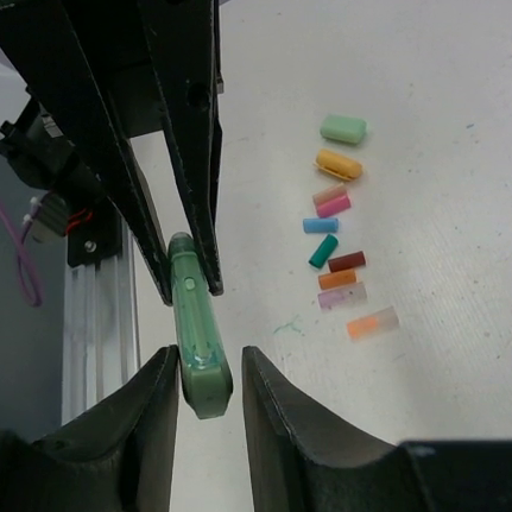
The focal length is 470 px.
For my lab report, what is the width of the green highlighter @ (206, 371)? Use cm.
I'd estimate 1.3 cm.
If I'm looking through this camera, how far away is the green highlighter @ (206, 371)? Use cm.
Close to 12.9 cm.
